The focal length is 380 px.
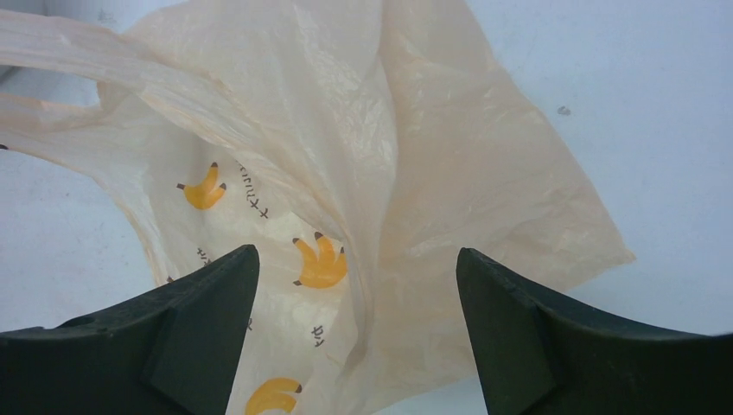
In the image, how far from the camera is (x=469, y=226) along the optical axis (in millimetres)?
320

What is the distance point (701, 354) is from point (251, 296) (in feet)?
0.41

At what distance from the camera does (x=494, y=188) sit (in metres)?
0.33

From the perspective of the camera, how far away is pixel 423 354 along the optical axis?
30.6 centimetres

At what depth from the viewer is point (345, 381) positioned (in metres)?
0.30

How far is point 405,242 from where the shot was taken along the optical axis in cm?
32.0

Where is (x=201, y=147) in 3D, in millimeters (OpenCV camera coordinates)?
(-146, -54, 338)

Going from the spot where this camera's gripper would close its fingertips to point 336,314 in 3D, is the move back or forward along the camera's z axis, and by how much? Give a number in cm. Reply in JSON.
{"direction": "forward", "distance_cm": 16.9}

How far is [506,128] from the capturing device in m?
0.33

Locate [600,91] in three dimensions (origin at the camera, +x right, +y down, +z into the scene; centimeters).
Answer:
(21.6, -10.5, 33.8)

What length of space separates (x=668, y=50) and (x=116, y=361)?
18.01 inches

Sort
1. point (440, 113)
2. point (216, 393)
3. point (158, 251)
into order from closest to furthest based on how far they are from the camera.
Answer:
point (216, 393)
point (158, 251)
point (440, 113)

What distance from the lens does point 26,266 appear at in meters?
0.34

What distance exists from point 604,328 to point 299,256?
11.02 inches

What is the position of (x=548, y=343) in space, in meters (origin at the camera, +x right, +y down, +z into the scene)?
(0.038, 0.028, 0.077)

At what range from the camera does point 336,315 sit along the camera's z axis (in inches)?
12.50

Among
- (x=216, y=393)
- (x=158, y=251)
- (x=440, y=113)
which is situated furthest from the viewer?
(x=440, y=113)

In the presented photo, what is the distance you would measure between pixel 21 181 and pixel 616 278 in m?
0.55

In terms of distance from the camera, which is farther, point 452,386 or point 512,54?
point 512,54

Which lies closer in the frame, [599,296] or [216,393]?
[216,393]

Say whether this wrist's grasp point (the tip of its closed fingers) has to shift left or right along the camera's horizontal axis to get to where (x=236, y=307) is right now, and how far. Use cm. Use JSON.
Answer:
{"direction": "left", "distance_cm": 3.8}

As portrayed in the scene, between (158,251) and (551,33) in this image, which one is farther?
(551,33)

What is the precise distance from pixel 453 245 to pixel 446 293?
4.1 centimetres

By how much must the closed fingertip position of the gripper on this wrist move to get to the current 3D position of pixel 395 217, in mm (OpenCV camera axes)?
(30, -9, 173)

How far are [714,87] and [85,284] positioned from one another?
1.956ft

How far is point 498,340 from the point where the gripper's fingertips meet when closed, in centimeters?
6.4

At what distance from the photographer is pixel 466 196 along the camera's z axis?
0.33 m
